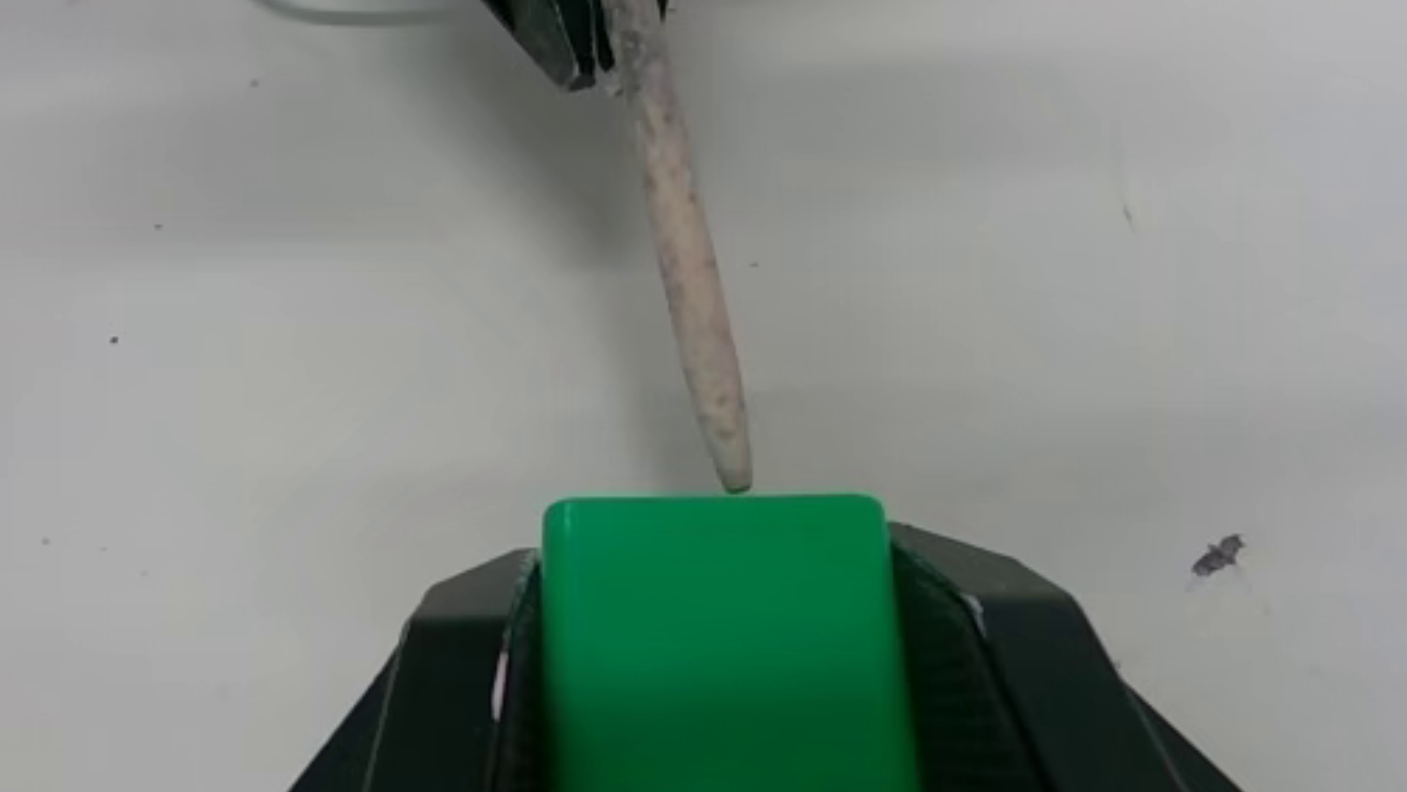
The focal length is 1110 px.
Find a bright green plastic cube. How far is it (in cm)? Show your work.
Pixel: (728, 726)
Endpoints: (547, 703), (906, 693)
Size in pixels = √((906 − 547)² + (703 − 693)²) = 359 px
True size ≈ 2.6 cm
Distance from the camera = focal length × true size ÷ size in pixels = 1110 × 2.6 ÷ 359 = 8.0 cm
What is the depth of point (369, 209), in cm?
13.0
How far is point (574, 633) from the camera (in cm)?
8.1
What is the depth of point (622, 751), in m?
0.078
